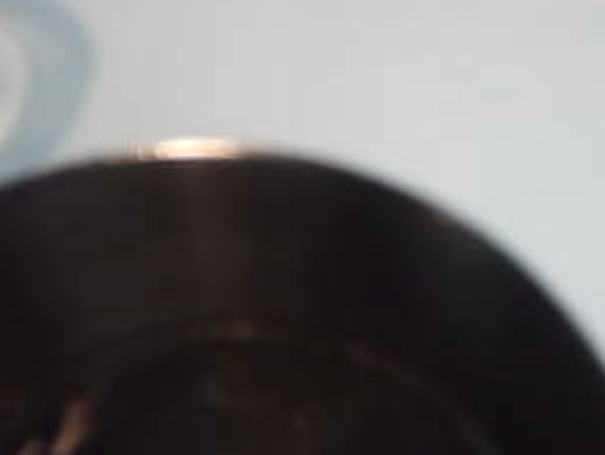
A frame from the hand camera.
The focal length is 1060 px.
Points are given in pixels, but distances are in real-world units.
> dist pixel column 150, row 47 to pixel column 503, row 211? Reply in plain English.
About 9 centimetres apart.
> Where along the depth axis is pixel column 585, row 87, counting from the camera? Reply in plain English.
Pixel column 585, row 87 sits about 23 centimetres away.
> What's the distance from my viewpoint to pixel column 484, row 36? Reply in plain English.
24 centimetres from the camera.
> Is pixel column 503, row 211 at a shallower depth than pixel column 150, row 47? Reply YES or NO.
YES
